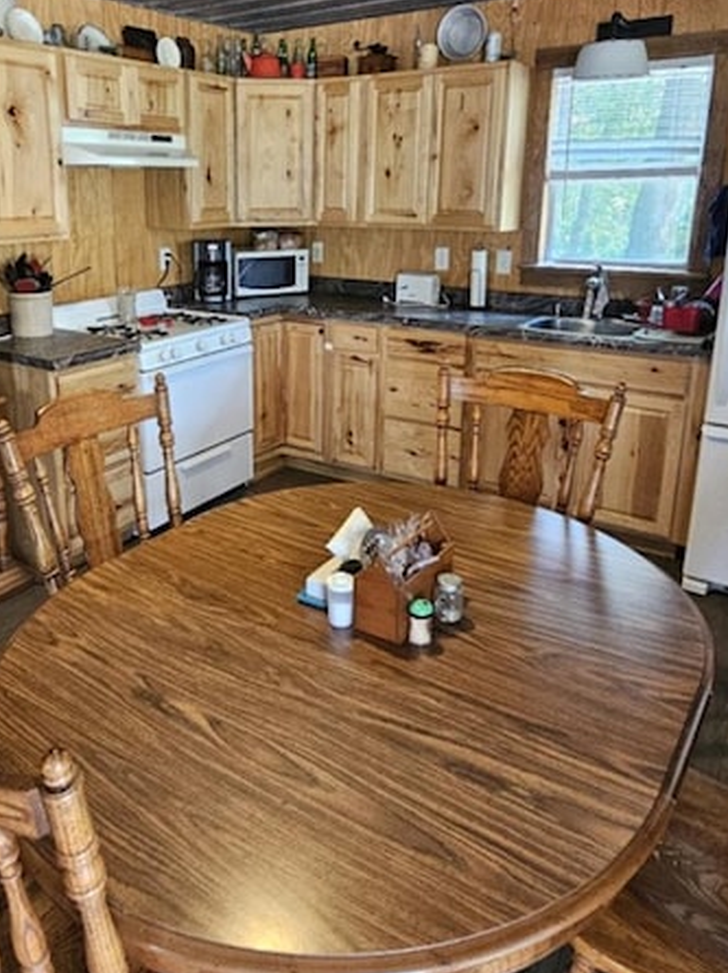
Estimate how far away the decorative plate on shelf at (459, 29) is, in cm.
388.5
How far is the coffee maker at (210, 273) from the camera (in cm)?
430.5
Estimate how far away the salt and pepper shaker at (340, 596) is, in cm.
141.8
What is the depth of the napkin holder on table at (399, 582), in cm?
138.5
